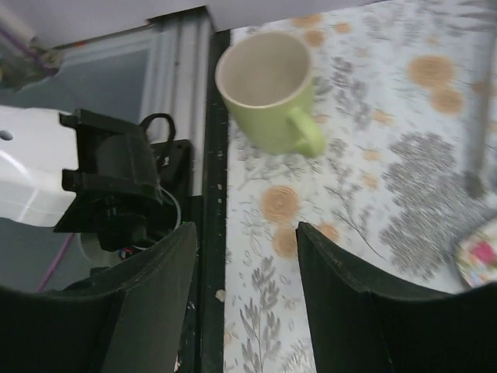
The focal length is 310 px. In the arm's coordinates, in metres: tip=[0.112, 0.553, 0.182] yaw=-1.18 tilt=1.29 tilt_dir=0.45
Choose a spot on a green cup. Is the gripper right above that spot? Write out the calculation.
Green cup: at (265, 71)
Going straight down, the gripper lands at: (281, 274)
Gap right in the image: about 0.001 m
Gap up in the image: about 0.174 m
Image right, in the arm's axes = (cos(yaw), sin(yaw)) = (cos(-1.18), sin(-1.18)) = (0.381, -0.925)
Image up, in the arm's axes = (-sin(yaw), cos(yaw)) = (0.925, 0.381)
Move = gap right * image right + gap up * image up = 0.001 * (0.381, -0.925) + 0.174 * (0.925, 0.381) = (0.161, 0.065) m
Target = tip + move = (0.112, 0.553) + (0.161, 0.065) = (0.273, 0.618) m
Distance to move = sqrt(0.161^2 + 0.065^2) = 0.174 m
Lined up (within 0.02 m)? 0.174 >= 0.02, so no
